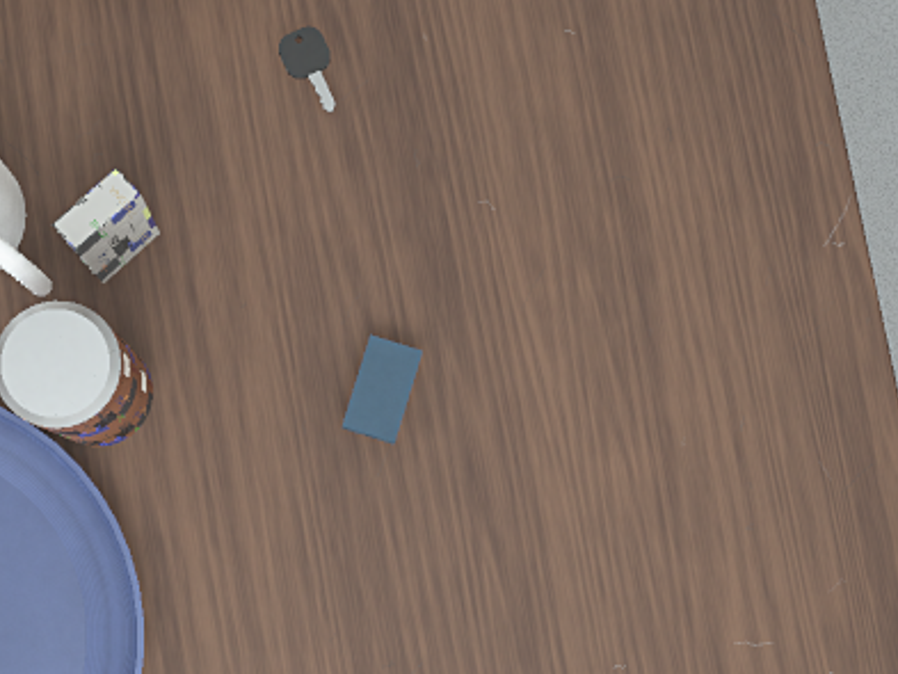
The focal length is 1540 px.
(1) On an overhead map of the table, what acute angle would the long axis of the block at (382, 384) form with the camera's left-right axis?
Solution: Approximately 73°
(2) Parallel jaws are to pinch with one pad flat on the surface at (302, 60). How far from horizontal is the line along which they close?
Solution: Approximately 89°
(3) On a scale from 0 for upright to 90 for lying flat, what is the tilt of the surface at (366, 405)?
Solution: Approximately 90°
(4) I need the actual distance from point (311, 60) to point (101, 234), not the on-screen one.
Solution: Approximately 161 millimetres
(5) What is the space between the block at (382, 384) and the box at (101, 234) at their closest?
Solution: Approximately 118 millimetres
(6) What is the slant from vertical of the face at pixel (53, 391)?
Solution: Approximately 90°
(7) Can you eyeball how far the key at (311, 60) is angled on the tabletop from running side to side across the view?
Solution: Approximately 65°
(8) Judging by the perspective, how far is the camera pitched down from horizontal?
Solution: Approximately 81°
